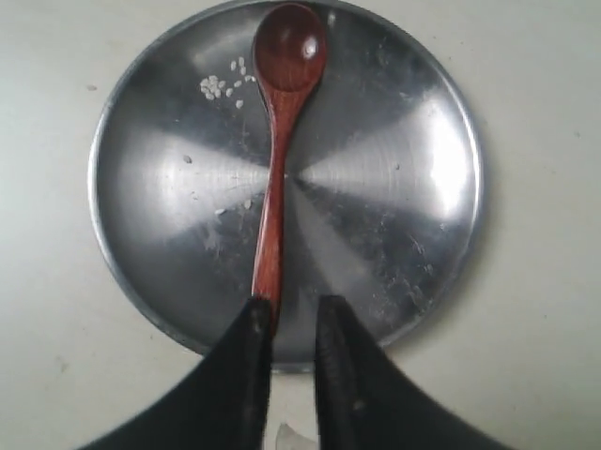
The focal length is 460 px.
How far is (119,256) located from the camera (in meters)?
0.224

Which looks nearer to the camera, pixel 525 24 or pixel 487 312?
pixel 487 312

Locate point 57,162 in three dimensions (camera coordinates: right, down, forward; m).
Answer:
(-0.126, -0.023, 0.244)

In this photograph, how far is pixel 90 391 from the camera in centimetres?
22.3

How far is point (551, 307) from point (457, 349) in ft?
0.175

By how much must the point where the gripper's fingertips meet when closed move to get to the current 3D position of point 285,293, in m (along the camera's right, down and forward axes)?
(-0.006, 0.012, 0.108)

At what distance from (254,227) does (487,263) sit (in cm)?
12.2

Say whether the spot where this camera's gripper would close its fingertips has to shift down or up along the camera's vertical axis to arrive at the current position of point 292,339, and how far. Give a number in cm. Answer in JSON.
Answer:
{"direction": "down", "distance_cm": 3.2}

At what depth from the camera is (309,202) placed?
0.779 feet

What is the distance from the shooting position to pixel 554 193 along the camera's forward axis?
9.80 inches

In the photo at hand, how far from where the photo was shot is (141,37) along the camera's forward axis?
0.259 metres

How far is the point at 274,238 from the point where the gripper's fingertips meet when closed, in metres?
0.105

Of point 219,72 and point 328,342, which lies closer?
point 328,342

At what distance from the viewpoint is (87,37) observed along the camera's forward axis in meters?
0.258

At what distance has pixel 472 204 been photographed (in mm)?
236

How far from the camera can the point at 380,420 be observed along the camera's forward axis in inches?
2.59

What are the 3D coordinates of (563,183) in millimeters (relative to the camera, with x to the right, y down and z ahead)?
(142, -12, 250)

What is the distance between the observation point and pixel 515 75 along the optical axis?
0.261 m

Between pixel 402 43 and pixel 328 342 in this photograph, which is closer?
pixel 328 342

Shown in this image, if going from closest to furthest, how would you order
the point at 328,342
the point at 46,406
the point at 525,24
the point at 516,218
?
the point at 328,342
the point at 46,406
the point at 516,218
the point at 525,24

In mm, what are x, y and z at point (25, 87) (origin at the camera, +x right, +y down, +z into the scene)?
(-147, -64, 252)

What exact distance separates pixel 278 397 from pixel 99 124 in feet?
0.535

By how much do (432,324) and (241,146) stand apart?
133 mm

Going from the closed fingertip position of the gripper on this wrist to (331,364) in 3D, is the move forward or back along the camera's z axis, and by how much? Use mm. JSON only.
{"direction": "back", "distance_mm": 19}

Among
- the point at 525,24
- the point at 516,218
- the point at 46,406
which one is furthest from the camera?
the point at 525,24

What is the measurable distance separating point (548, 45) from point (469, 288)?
0.147 m

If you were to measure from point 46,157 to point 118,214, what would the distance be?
5.4 centimetres
